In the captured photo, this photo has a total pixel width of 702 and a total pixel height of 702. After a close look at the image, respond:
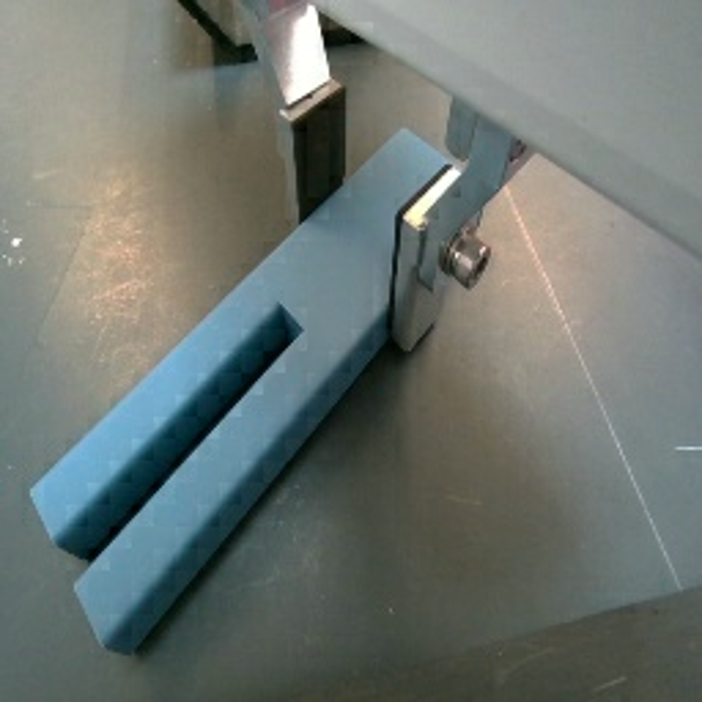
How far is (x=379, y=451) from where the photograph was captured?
0.128 meters

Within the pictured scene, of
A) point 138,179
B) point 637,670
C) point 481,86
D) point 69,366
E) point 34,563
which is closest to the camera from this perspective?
point 481,86

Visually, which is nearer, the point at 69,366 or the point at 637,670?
the point at 637,670

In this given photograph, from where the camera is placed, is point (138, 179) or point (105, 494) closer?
point (105, 494)

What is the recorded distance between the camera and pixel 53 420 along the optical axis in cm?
13.3

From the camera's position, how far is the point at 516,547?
0.380ft

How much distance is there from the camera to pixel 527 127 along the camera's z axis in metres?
0.063

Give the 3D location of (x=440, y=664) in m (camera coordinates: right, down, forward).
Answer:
(0.023, 0.056, 0.101)

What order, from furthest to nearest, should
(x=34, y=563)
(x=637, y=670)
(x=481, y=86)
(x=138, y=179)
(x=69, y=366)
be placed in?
(x=138, y=179)
(x=69, y=366)
(x=34, y=563)
(x=637, y=670)
(x=481, y=86)

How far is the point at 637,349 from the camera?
0.140 metres

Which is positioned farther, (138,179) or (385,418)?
(138,179)

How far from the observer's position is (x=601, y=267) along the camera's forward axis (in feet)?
0.507

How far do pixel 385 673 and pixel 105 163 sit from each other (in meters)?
0.181

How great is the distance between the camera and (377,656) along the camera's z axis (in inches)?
4.16

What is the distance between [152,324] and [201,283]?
0.020 meters

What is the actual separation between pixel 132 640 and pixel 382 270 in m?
0.101

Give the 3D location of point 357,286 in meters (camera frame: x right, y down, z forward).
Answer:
(0.005, -0.015, 0.132)

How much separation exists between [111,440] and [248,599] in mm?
48

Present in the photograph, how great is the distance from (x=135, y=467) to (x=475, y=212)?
0.329 ft

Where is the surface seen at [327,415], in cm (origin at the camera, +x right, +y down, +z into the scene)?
(-0.5, 1.5, 13.3)

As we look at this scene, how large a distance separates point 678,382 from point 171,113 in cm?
21.4

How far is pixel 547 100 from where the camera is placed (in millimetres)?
59

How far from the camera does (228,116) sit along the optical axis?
0.633ft
